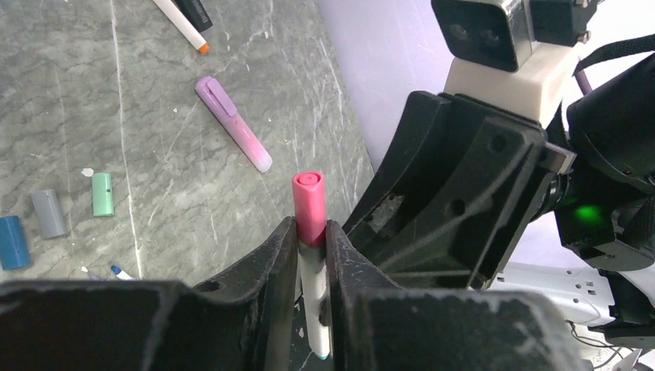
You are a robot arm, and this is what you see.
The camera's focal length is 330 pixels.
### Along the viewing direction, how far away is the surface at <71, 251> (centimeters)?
22.2 centimeters

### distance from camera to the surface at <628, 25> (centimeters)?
47.4 centimeters

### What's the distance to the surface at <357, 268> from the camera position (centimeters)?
9.0 centimeters

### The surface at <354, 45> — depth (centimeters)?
65.5 centimeters

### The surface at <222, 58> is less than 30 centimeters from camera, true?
No

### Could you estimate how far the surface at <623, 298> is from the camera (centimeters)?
38.7 centimeters

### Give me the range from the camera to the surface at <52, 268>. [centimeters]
21.2 centimeters

